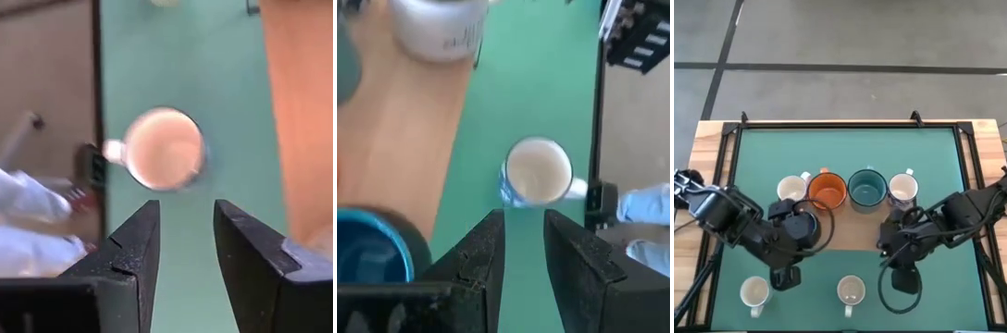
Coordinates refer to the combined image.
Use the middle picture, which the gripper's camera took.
Q1. Tell me the along-axis distance from the gripper's tips to the navy mug @ (338,254). Measure in centimetres. Roughly is fine. Tell me briefly.
A1. The navy mug @ (338,254) is 11 cm ahead.

Q2. In image terms, is the navy mug @ (338,254) left of the end effector?
A2. Yes

Q3. Homework: given the wrist camera view, must the robot's hand move up or down to point directly at the navy mug @ (338,254)? Tell me briefly.
A3. Down, toward the navy mug @ (338,254).

